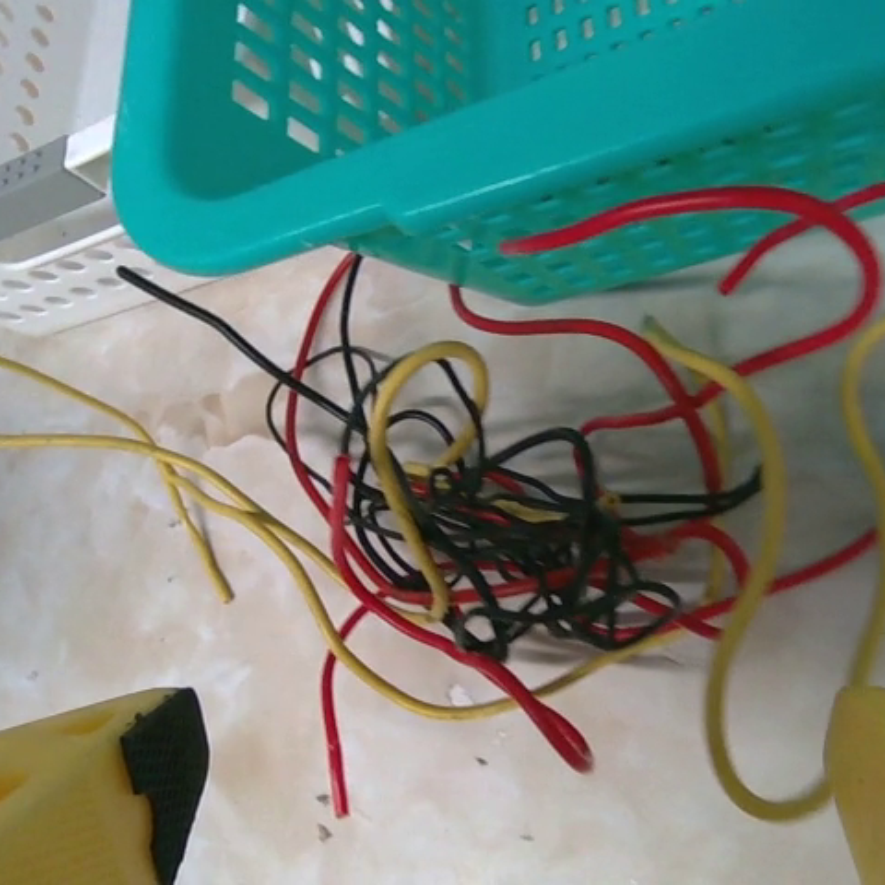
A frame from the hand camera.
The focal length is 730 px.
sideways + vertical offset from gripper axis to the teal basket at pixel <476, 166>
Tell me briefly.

1 centimetre to the left and 6 centimetres up.

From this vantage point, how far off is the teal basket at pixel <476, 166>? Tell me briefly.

Approximately 10 centimetres.

